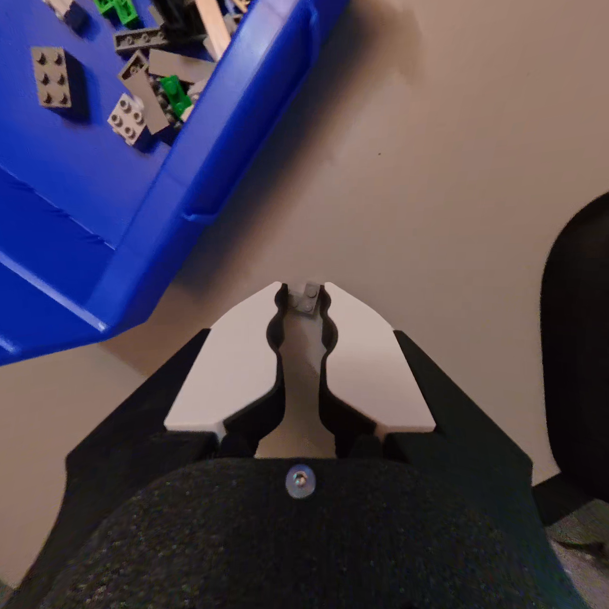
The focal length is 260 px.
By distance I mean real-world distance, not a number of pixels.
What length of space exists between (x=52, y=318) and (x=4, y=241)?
0.145ft

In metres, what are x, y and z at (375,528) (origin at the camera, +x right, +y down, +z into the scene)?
(0.012, 0.038, 0.043)

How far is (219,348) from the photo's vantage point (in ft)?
0.278

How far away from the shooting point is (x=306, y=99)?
5.04 inches

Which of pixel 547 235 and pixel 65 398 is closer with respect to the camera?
pixel 547 235

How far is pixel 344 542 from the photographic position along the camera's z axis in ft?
0.137

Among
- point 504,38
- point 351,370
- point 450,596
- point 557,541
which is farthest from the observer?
point 557,541

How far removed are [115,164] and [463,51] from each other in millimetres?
183

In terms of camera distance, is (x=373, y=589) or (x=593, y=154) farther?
(x=593, y=154)

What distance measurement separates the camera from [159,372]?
0.248 feet

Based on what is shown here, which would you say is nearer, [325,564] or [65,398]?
[325,564]

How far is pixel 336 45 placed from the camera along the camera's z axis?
12.2cm

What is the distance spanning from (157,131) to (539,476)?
0.293 m

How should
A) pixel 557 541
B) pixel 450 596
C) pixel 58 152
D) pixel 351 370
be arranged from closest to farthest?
pixel 450 596 < pixel 351 370 < pixel 58 152 < pixel 557 541

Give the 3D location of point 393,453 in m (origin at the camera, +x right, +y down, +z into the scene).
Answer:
(0.021, 0.035, 0.060)

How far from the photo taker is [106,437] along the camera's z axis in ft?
0.194

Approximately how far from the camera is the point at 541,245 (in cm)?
13.4

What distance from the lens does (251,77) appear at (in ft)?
0.275

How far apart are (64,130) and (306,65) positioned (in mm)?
136

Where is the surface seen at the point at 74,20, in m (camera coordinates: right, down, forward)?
(-0.110, -0.135, 0.122)

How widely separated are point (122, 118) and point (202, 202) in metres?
0.077

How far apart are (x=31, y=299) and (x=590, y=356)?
0.250 m

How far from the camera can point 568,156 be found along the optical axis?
4.90 inches
